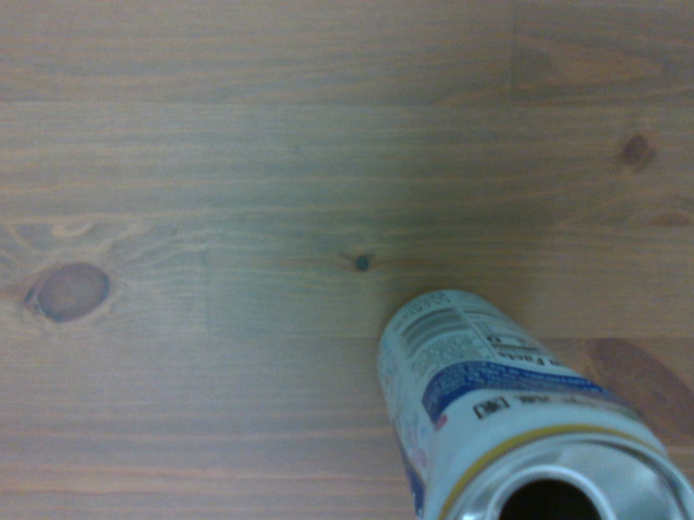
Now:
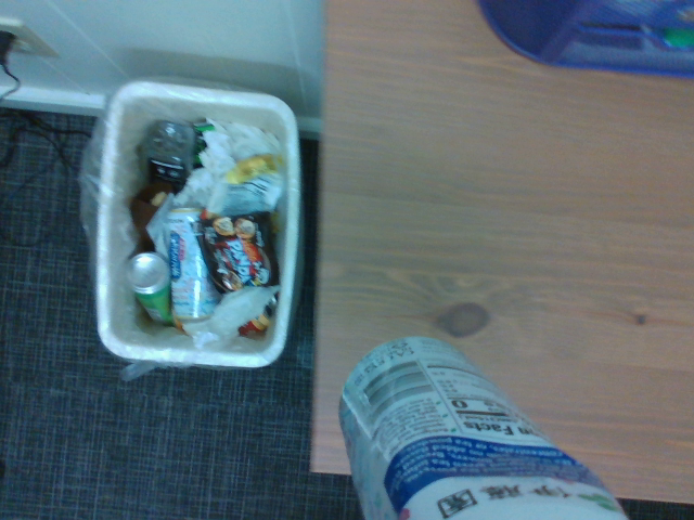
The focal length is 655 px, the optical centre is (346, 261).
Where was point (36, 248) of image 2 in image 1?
out of view
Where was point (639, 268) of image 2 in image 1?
[352, 180]
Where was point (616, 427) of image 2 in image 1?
[339, 430]
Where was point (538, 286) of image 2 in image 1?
[188, 225]
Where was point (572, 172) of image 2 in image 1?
[219, 25]
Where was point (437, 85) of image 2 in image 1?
out of view
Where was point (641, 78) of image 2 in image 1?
out of view
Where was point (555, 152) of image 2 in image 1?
out of view
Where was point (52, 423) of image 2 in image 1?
out of view
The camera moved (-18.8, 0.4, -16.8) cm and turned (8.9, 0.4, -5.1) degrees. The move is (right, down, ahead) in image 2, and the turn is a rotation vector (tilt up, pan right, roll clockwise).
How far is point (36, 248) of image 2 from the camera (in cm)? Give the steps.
Match in image 1: out of view, so can't triangulate
Estimated depth ≈ 118.2 cm
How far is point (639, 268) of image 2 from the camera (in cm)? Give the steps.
Match in image 1: (352, 180)
Lens distortion: small
Without the rotation = (352, 180) rotated by (-8.9, -0.4, 5.1) degrees = (350, 283)
Shift in x = 350 − 639 = -289 px
Pixels from centre = 350 − 346 = 4 px
Depth = (focal length × move right − pixels from centre × move ahead) / shift = (655 × (-18.8) − 4 × (-16.8)) / (-289) = (-12314 − (-67.2)) / (-289) = -12246.8 / (-289) = 42.4 cm
